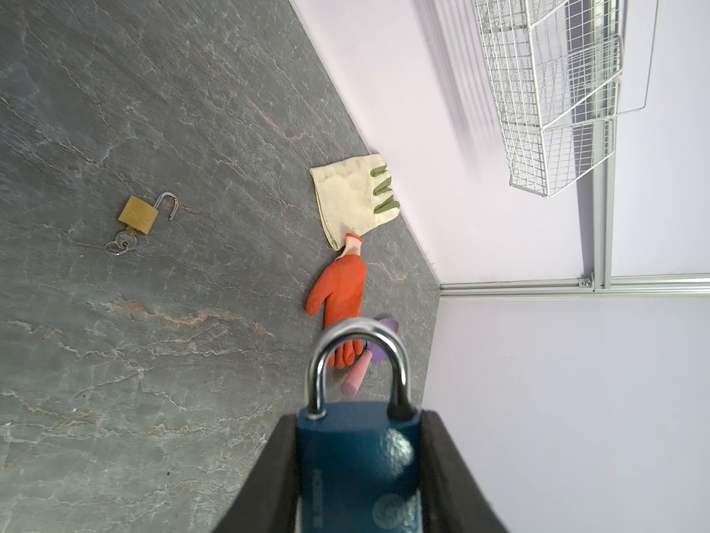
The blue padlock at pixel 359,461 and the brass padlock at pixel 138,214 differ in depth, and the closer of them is the blue padlock.
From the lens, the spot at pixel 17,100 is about 8.5 inches away.
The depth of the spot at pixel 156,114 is 11.5 inches.
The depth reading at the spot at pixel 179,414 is 11.5 inches.
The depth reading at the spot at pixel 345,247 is 20.5 inches.
